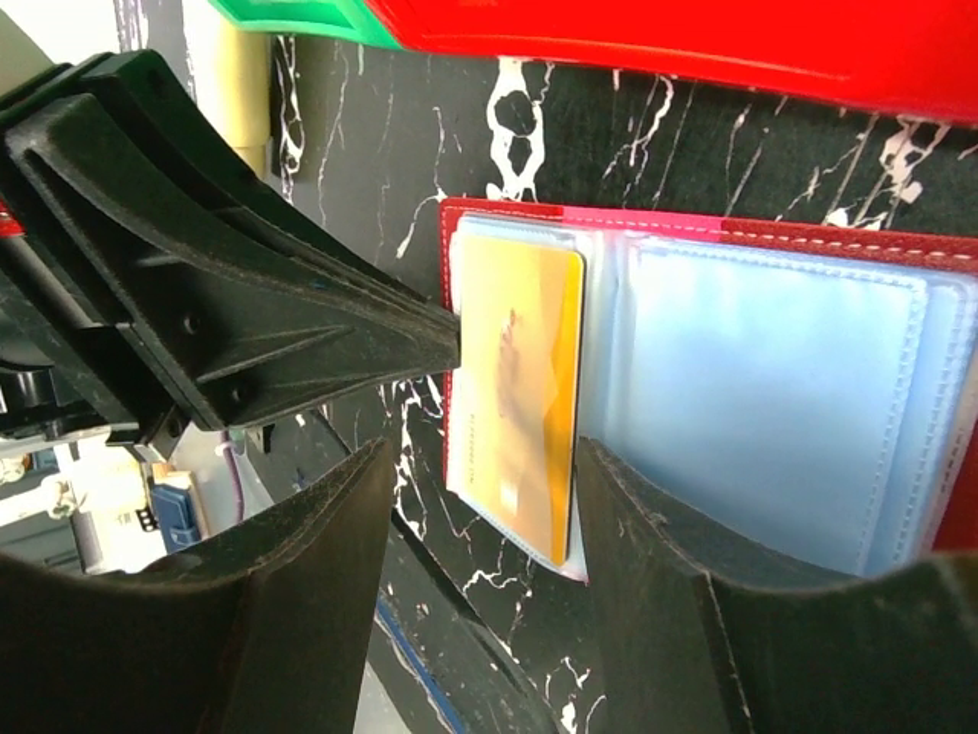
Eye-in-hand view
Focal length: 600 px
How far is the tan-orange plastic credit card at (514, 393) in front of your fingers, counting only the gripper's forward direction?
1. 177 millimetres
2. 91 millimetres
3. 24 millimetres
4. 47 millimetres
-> 3. 24 millimetres
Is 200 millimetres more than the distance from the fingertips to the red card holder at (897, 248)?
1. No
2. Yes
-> 2. Yes
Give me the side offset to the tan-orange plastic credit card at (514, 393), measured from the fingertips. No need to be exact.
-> Right by 8 millimetres.
